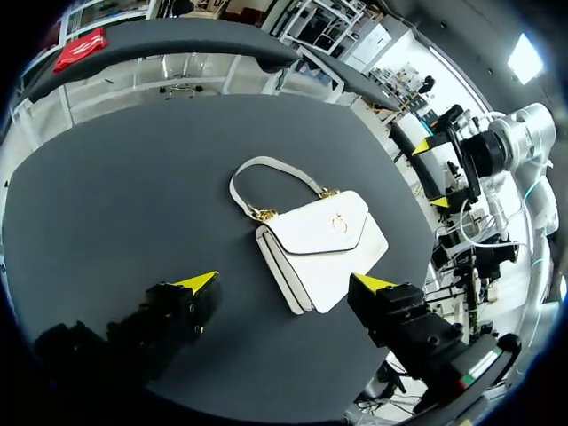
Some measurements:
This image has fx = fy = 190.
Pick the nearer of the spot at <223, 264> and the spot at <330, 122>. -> Going with the spot at <223, 264>.
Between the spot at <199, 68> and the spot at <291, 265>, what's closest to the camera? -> The spot at <291, 265>, it seems.
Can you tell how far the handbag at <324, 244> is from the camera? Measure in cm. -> The camera is 23 cm from the handbag at <324, 244>.
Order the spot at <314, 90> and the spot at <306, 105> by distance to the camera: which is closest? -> Closer: the spot at <306, 105>
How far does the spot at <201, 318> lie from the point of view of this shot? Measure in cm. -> The depth is 8 cm.
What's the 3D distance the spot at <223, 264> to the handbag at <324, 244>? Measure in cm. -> 13 cm
